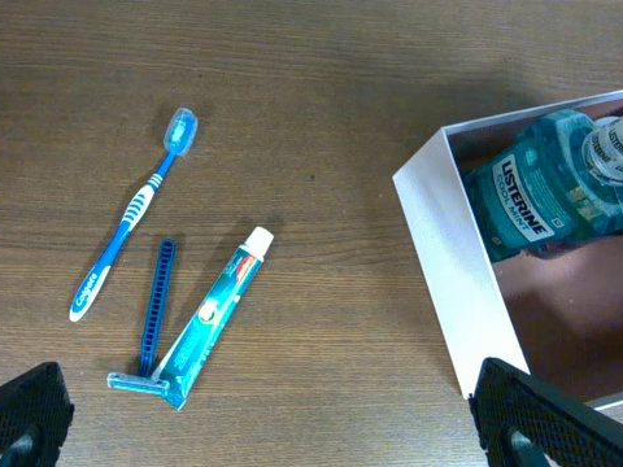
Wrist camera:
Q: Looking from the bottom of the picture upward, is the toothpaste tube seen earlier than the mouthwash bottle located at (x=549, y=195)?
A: yes
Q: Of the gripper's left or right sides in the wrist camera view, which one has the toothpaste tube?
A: left
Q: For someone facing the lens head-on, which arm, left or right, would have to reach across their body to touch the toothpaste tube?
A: left
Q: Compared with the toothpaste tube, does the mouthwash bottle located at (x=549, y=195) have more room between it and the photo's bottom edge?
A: yes
